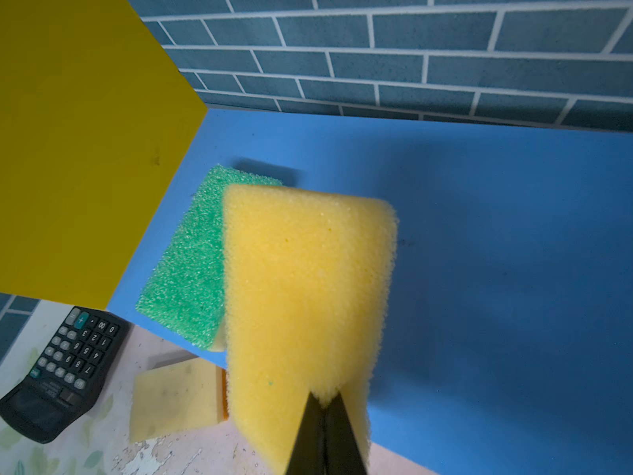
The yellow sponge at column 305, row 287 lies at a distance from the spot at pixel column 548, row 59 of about 0.332 meters.
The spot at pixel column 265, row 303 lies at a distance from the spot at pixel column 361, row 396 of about 0.043 meters.
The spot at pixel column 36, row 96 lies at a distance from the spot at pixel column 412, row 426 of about 0.277 meters.
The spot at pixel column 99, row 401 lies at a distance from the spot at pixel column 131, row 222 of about 0.286 meters.
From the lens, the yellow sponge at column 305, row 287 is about 0.089 meters away.
